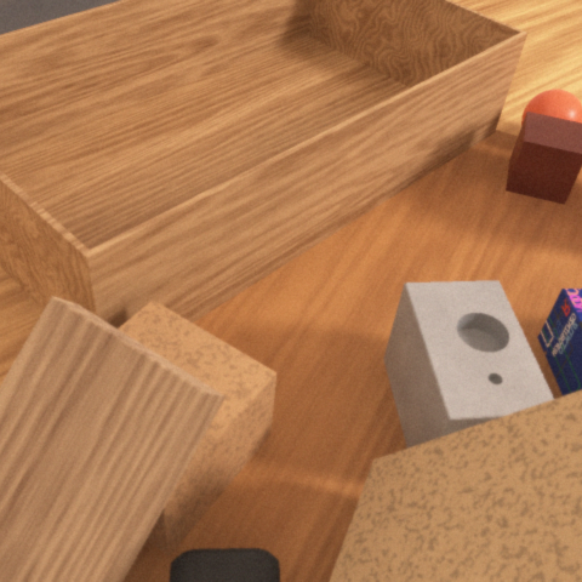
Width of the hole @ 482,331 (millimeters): 22 mm
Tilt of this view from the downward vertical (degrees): 45 deg
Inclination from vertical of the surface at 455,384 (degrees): 90 deg
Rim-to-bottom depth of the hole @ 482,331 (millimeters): 10 mm
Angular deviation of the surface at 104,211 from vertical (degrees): 90 deg
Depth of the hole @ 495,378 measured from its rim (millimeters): 4 mm
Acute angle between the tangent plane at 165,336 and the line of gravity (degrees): 90 deg
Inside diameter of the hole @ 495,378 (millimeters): 6 mm
